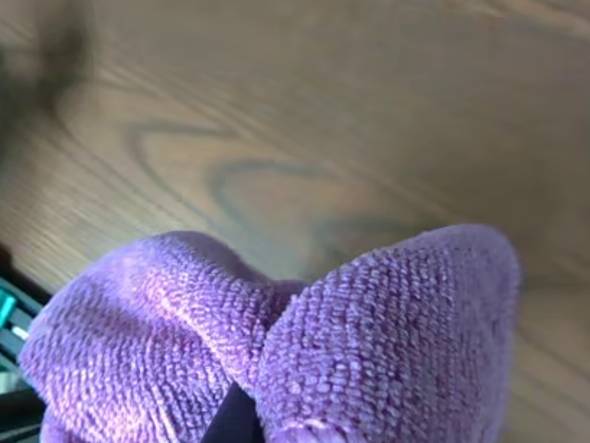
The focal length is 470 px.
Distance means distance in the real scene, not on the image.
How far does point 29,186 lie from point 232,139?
0.666 ft

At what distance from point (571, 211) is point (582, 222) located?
1.0 centimetres

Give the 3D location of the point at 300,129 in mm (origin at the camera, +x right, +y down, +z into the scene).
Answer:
(4, -77, 395)

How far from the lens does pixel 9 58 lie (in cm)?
46.5

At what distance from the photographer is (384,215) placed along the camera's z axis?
1.206 ft

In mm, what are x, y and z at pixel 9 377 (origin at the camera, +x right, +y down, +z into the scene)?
(-248, 135, 388)

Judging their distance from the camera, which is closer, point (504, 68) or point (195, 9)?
point (504, 68)

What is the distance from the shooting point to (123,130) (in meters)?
0.42

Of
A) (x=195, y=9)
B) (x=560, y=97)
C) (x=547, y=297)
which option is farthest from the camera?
(x=195, y=9)

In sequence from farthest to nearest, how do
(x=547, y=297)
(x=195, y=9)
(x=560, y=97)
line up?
(x=195, y=9)
(x=560, y=97)
(x=547, y=297)

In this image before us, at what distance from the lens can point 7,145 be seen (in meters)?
0.44

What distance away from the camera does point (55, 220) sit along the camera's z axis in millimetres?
417

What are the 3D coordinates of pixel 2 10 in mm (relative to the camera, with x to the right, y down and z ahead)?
(-311, -224, 480)

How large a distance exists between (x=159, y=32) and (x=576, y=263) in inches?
15.79

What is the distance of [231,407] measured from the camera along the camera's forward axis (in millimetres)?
72

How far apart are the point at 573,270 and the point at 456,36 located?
20.2 cm

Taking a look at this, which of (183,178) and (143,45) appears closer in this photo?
(183,178)

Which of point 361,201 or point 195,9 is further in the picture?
point 195,9

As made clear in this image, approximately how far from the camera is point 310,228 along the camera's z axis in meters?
0.38

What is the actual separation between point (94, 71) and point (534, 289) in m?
0.42

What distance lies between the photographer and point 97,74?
44.2 cm

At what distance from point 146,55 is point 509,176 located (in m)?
0.33

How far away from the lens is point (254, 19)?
0.42 m
